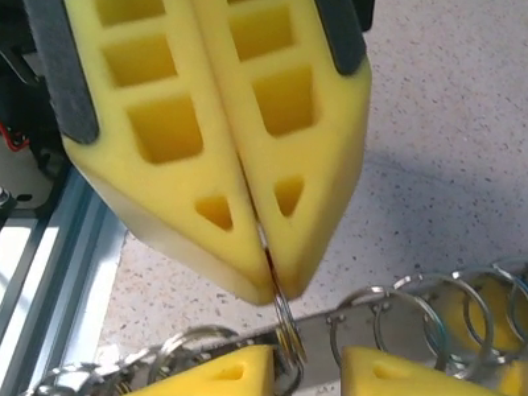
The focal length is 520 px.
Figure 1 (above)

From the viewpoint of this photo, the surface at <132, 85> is 89 mm away.
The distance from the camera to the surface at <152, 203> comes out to 81 mm.
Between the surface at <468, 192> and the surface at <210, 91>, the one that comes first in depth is the surface at <210, 91>.
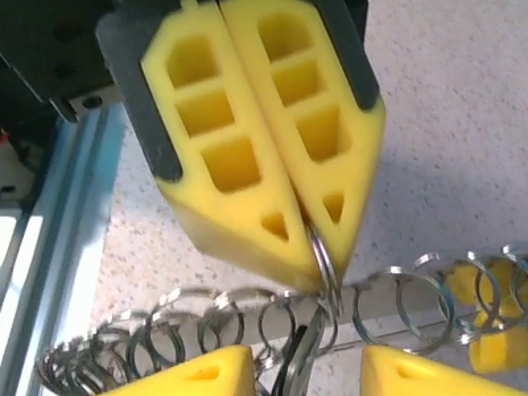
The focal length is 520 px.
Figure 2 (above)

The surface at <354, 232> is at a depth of 106 mm.
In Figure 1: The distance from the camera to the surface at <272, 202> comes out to 82 mm.
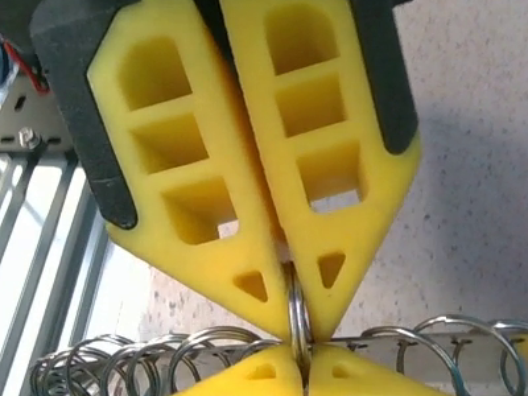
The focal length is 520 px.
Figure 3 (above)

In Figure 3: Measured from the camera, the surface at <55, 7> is 85 mm away.
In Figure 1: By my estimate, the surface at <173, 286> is 324 mm from the camera.
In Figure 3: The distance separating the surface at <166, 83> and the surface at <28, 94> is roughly 363 mm.
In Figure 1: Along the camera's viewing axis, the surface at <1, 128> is 378 mm out.
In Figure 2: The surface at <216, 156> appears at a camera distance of 107 mm.
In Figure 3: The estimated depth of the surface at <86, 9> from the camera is 84 mm.
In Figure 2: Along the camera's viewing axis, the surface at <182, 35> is 109 mm out.
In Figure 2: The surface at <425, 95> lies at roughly 465 mm from the camera.
